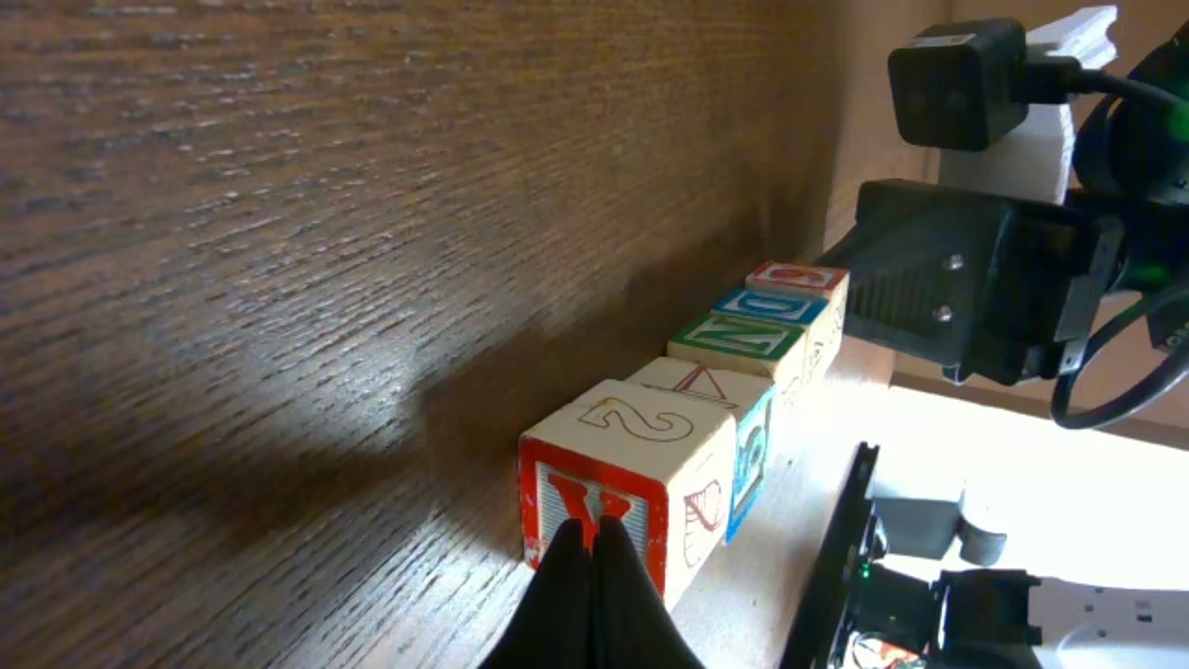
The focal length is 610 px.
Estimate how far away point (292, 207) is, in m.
0.067
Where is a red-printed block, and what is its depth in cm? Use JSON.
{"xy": [628, 456], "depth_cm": 10.3}
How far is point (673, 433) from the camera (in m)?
0.110
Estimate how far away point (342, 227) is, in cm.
7.3
